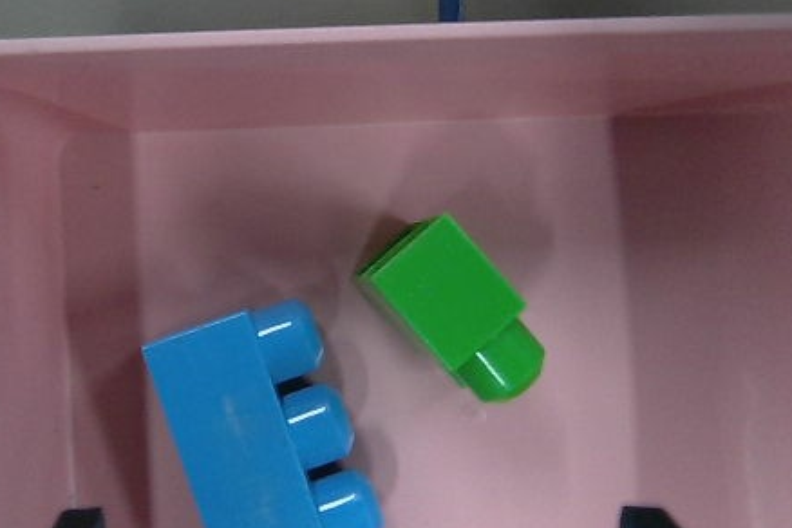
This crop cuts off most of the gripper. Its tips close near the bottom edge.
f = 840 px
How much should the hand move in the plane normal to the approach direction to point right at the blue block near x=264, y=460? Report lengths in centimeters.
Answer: Left by 3 cm / down by 4 cm
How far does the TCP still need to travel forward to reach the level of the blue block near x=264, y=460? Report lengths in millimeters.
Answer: 118 mm
